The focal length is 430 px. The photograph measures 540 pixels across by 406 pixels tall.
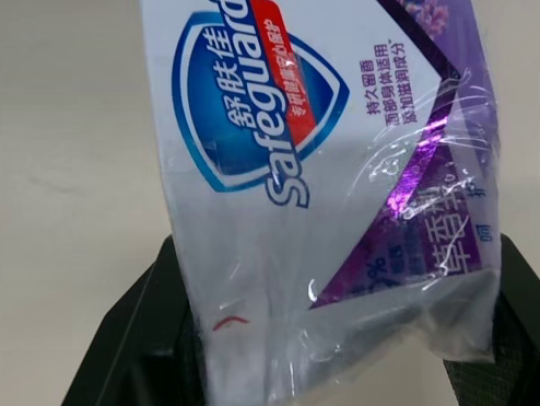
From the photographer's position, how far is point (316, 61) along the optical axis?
7.0cm

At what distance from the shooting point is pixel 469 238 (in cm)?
6.4

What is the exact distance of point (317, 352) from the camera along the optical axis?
6.2 centimetres

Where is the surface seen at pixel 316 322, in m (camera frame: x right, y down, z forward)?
(0.007, 0.017, 0.063)

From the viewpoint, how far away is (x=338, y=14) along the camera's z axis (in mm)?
73

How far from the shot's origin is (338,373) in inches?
2.45

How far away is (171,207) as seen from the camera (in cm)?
6.5

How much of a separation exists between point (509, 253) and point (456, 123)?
0.024 metres

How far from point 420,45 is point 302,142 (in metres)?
0.027

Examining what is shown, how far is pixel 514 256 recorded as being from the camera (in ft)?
0.233

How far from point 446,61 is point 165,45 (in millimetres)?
47

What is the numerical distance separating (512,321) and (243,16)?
0.064m

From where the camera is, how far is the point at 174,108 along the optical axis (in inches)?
2.62

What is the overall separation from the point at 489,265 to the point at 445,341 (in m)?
0.014

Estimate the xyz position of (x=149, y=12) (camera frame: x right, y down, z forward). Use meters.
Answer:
(-0.020, -0.032, 0.071)

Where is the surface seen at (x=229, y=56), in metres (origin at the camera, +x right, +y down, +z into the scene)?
(-0.007, -0.024, 0.069)

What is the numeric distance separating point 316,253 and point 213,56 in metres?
0.035

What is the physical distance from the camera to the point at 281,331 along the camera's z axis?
6.3 centimetres
